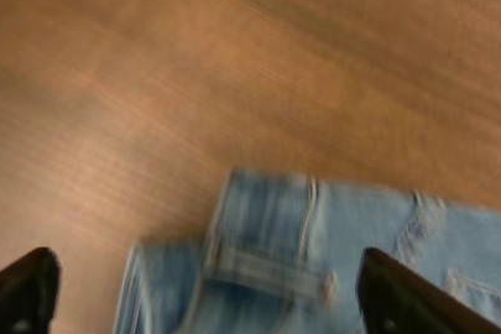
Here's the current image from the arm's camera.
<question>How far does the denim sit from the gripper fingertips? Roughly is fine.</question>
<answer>Something like 12 cm.</answer>
